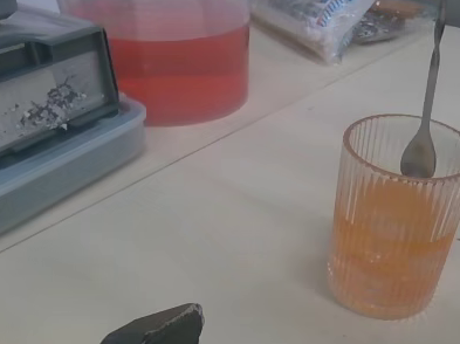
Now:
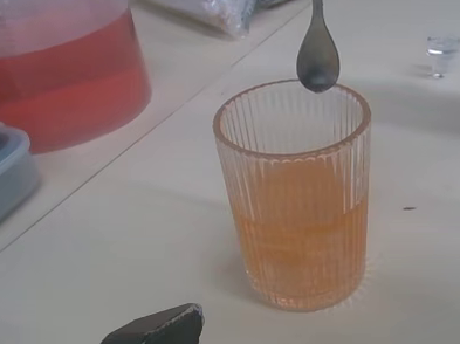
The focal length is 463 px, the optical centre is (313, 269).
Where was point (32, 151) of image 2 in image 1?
[145, 123]
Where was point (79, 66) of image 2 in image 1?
[200, 60]
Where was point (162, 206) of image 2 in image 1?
[246, 193]
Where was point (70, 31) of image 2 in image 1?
[202, 30]
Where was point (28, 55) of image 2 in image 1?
[164, 43]
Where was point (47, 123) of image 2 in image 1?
[161, 102]
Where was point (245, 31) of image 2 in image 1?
[338, 59]
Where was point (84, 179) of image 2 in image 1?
[181, 156]
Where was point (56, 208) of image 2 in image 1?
[154, 175]
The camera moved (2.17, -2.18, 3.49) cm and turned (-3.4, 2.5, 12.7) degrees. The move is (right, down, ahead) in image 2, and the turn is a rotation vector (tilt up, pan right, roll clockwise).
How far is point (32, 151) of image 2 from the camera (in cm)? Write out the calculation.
In image 1: (145, 123)
Lens distortion: too large to triangulate
Depth by eye ~ 35.8 cm
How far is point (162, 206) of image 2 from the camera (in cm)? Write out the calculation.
In image 1: (246, 193)
Lens distortion: small
With the camera's turn undone = (246, 193) rotated by (3.4, -2.5, -12.7) degrees = (206, 183)
Parallax in x = 206 - 162 = 44 px
Pixels from centre = 206 - 313 = -107 px
Depth = (focal length * move right - pixels from centre * move ahead) / parallax = (463 * 2.17 - (-107) * 3.49) / 44 = (1004.71 - (-373.43)) / 44 = 1378.14 / 44 = 31.3 cm
